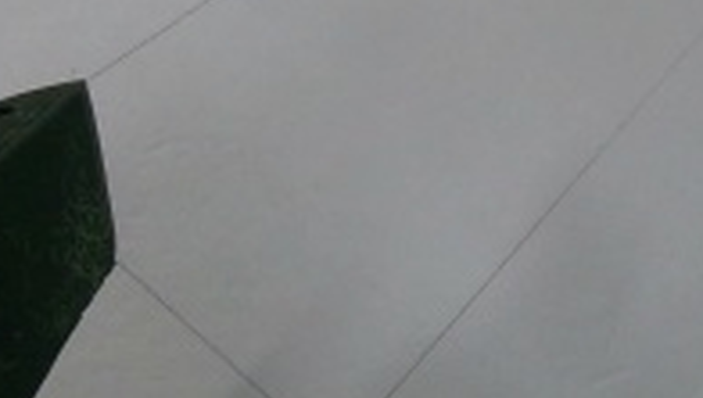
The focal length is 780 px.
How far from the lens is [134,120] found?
0.161m

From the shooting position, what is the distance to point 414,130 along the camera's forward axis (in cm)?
16.0

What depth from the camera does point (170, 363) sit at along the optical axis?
0.132m

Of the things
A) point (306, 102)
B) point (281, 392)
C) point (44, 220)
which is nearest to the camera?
point (44, 220)

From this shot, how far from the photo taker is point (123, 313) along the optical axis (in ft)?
0.449

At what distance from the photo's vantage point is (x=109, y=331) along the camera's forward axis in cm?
13.5

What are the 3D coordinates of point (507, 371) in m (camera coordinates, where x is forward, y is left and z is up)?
(0.131, -0.027, -0.029)

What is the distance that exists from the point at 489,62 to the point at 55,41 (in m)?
0.095

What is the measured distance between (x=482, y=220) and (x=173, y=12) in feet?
0.279

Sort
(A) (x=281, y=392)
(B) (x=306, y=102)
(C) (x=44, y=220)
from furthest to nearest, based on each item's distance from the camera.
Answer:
(B) (x=306, y=102) > (A) (x=281, y=392) > (C) (x=44, y=220)

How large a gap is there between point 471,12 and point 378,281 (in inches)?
2.93

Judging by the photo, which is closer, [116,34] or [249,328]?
[249,328]

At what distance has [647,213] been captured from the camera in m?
0.149

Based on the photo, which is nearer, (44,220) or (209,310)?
(44,220)

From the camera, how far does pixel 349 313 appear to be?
0.450ft

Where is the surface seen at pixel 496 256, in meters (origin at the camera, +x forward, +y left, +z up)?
(0.144, -0.027, -0.011)

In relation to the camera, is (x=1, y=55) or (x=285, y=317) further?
(x=1, y=55)

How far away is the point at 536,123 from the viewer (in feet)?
0.530

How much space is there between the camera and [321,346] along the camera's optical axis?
13.4cm

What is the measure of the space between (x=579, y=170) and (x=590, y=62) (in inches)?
1.23

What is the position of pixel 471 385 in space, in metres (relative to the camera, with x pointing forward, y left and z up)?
(0.130, -0.020, -0.031)
